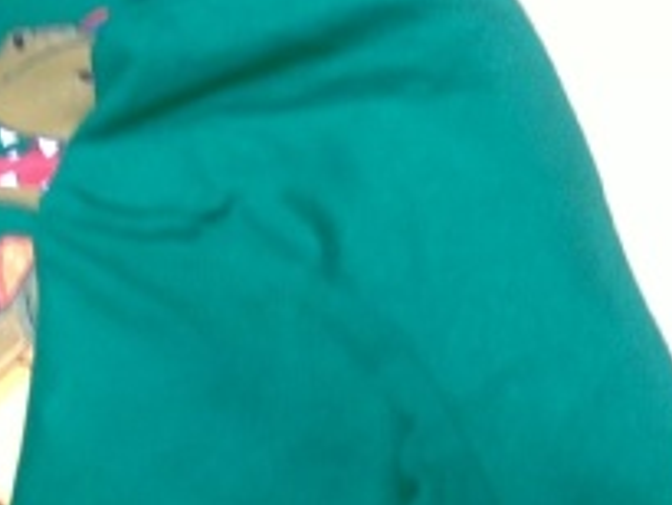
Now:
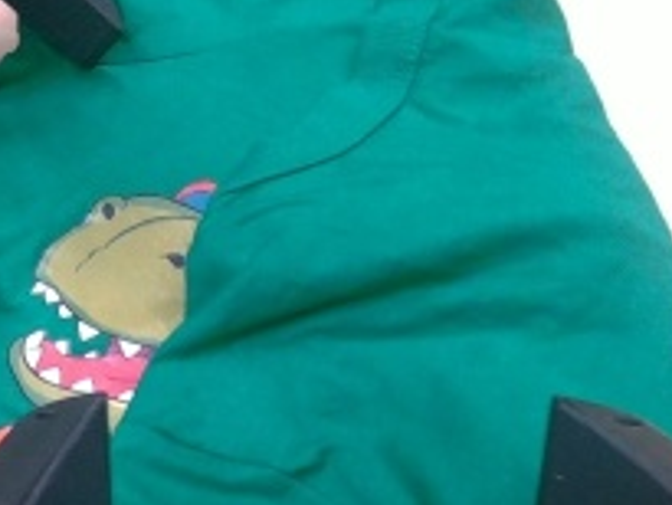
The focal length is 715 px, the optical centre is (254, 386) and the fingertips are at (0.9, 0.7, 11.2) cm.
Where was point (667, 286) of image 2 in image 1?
[520, 49]
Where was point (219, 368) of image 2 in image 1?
[130, 145]
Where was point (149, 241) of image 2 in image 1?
[58, 64]
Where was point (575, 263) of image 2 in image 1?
[437, 32]
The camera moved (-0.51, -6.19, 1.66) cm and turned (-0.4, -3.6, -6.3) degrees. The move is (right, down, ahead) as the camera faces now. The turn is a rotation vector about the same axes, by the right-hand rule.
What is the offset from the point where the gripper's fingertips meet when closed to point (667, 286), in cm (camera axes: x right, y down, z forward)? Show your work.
In image 1: (520, 49)
Lens distortion: small
Corrected for the turn = (520, 49) rotated by (0.4, 3.6, 6.3) degrees = (611, 68)
Shift in y = 68 - 286 = -218 px
Pixels from centre = 68 - 386 = -318 px
Depth = (focal length · move down - pixels from centre · move ahead) / shift = (715 · (-6.19) - (-318) · 1.66) / (-218) = (-4425.85 - (-527.88)) / (-218) = -3897.97 / (-218) = 17.9 cm
Right of the camera = (x - centre x) · depth / focal length = (667 - 254) · 17.9 / 715 = 10.3 cm
Down from the camera = (y - centre y) · depth / focal length = (286 - 386) · 17.9 / 715 = -2.5 cm
Offset = (right, down, depth) - fingertips = (10.3, -2.5, 17.9) - (0.9, 0.7, 11.2) = (9.4, -3.2, 6.7) cm
Between the fingers? no
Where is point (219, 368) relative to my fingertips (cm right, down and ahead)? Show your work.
In image 1: (130, 145)
Lens distortion: small
Corrected for the turn = (130, 145) rotated by (0.4, 3.6, 6.3) degrees = (203, 132)
Shift in y = 132 - 368 = -236 px
Pixels from centre = 132 - 386 = -254 px
Depth = (focal length · move down - pixels from centre · move ahead) / shift = (715 · (-6.19) - (-254) · 1.66) / (-236) = (-4425.85 - (-421.64)) / (-236) = -4004.21 / (-236) = 17.0 cm
Right of the camera = (x - centre x) · depth / focal length = (219 - 254) · 17.0 / 715 = -0.8 cm
Down from the camera = (y - centre y) · depth / focal length = (368 - 386) · 17.0 / 715 = -0.4 cm
Offset = (right, down, depth) - fingertips = (-0.8, -0.4, 17.0) - (0.9, 0.7, 11.2) = (-1.7, -1.1, 5.8) cm
Between the fingers? no
